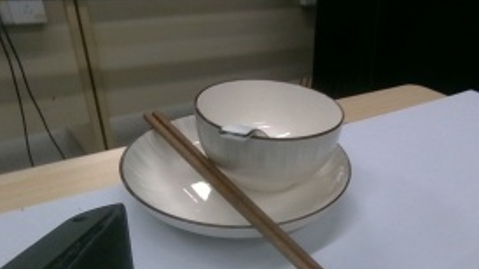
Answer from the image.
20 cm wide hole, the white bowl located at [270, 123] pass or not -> Yep
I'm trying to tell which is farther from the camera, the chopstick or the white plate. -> Comparing the chopstick with the white plate, the object at greater depth is the white plate.
